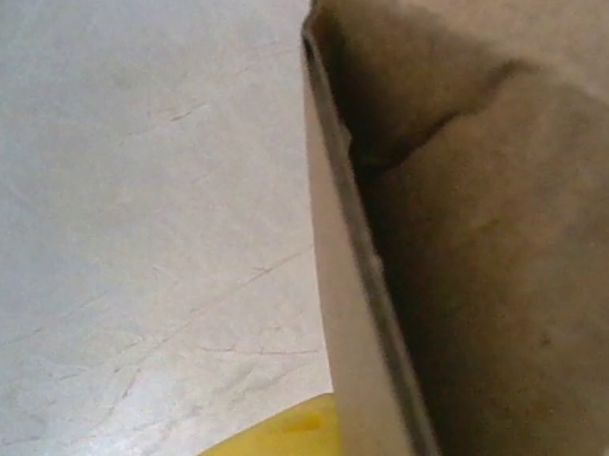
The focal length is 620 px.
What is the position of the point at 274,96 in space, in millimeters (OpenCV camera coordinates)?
(-13, -60, 281)

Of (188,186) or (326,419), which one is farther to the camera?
(188,186)

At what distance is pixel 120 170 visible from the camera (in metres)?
0.260

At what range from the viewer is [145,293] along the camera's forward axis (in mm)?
273

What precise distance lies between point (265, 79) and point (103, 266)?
10.5 centimetres

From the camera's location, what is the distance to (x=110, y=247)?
264 millimetres

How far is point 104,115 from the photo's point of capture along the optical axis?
25.4cm

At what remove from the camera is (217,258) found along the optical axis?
0.283m

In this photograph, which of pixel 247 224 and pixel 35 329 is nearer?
pixel 35 329

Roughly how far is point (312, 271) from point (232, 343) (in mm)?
50

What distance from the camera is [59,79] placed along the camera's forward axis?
9.64 inches

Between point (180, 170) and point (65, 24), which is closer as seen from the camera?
point (65, 24)

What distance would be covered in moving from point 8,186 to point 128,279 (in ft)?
0.191

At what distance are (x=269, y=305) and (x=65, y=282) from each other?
8.9 cm

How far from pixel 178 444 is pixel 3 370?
81mm

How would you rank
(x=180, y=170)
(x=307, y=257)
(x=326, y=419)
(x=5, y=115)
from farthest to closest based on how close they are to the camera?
(x=307, y=257) → (x=180, y=170) → (x=5, y=115) → (x=326, y=419)

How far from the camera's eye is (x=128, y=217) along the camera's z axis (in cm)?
26.4

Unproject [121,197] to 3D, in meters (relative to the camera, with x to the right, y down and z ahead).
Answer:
(-0.074, -0.013, 0.262)

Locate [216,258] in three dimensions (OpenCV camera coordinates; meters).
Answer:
(-0.039, 0.013, 0.282)

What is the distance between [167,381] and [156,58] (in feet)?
0.457

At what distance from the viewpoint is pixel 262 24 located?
0.273 metres

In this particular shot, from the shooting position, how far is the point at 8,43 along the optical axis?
9.30 inches

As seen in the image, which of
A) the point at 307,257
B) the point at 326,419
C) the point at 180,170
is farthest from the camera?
the point at 307,257
